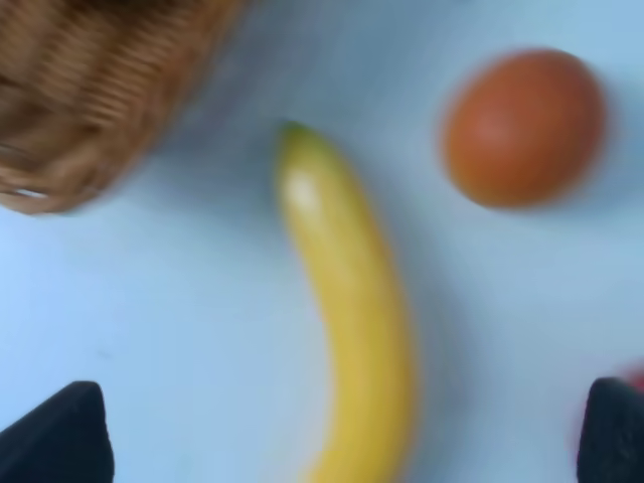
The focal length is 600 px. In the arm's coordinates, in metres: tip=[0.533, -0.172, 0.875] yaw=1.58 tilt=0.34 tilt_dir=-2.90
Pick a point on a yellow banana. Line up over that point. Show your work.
Yellow banana: pixel (347, 303)
Spot straight below the gripper: (356, 302)
Offset right in the picture: about -0.004 m
Offset up in the picture: about -0.001 m
Picture right, in the arm's axes = (cos(yaw), sin(yaw)) = (cos(1.58), sin(1.58)) = (-0.009, 1.000)
Picture up, in the arm's axes = (-sin(yaw), cos(yaw)) = (-1.000, -0.009)
Move = offset right * picture right + offset up * picture up = -0.004 * (-0.009, 1.000) + (-0.001) * (-1.000, -0.009) = (0.001, -0.004) m
Goal = tip + move = (0.533, -0.172) + (0.001, -0.004) = (0.534, -0.176) m
Length of the move = sqrt(0.001^2 + (-0.004)^2) = 0.004 m
Lined up already (within 0.02 m)? 0.004 < 0.02, so yes
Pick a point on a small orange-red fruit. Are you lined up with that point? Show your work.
Small orange-red fruit: pixel (522, 125)
Spot straight below the gripper: (356, 302)
Offset right in the picture: about 0.060 m
Offset up in the picture: about 0.067 m
Picture right, in the arm's axes = (cos(yaw), sin(yaw)) = (cos(1.58), sin(1.58)) = (-0.009, 1.000)
Picture up, in the arm's axes = (-sin(yaw), cos(yaw)) = (-1.000, -0.009)
Move = offset right * picture right + offset up * picture up = 0.060 * (-0.009, 1.000) + 0.067 * (-1.000, -0.009) = (-0.068, 0.059) m
Goal = tip + move = (0.533, -0.172) + (-0.068, 0.059) = (0.465, -0.113) m
Length of the move = sqrt((-0.068)^2 + 0.059^2) = 0.090 m
Lined up (within 0.02 m)? 0.090 >= 0.02, so no
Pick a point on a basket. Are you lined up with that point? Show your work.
Basket: pixel (92, 91)
Spot straight below the gripper: (356, 302)
Offset right in the picture: about -0.117 m
Offset up in the picture: about 0.089 m
Picture right, in the arm's axes = (cos(yaw), sin(yaw)) = (cos(1.58), sin(1.58)) = (-0.009, 1.000)
Picture up, in the arm's axes = (-sin(yaw), cos(yaw)) = (-1.000, -0.009)
Move = offset right * picture right + offset up * picture up = -0.117 * (-0.009, 1.000) + 0.089 * (-1.000, -0.009) = (-0.088, -0.118) m
Goal = tip + move = (0.533, -0.172) + (-0.088, -0.118) = (0.445, -0.290) m
Length of the move = sqrt((-0.088)^2 + (-0.118)^2) = 0.147 m
Lined up (within 0.02 m)? 0.147 >= 0.02, so no
